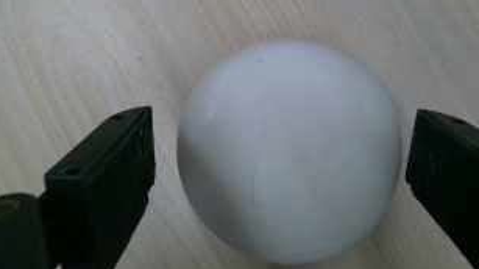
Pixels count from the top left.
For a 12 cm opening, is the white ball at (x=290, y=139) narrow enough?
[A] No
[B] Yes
[B] Yes
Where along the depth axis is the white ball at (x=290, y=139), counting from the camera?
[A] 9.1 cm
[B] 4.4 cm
[A] 9.1 cm
